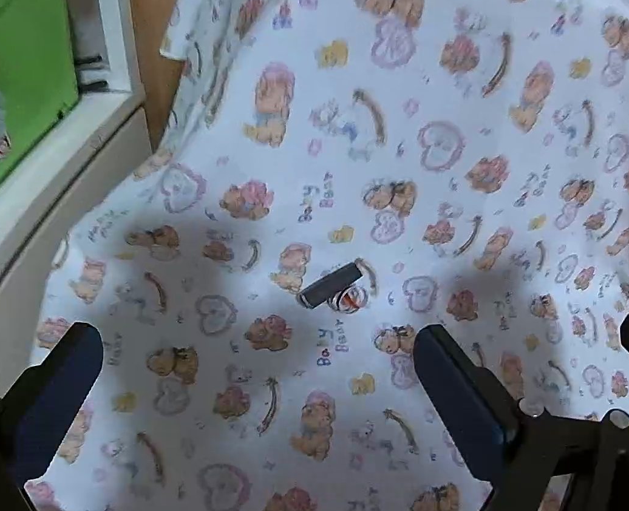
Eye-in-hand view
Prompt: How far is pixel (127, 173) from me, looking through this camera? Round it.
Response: Close to 47 centimetres.

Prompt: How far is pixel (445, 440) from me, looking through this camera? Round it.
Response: Close to 23 centimetres.

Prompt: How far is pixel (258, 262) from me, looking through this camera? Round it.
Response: Close to 28 centimetres.

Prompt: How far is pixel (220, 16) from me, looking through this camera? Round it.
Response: Close to 30 centimetres.

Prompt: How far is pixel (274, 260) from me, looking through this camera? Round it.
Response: Close to 28 centimetres.

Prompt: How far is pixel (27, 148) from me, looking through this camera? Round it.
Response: Close to 31 centimetres.

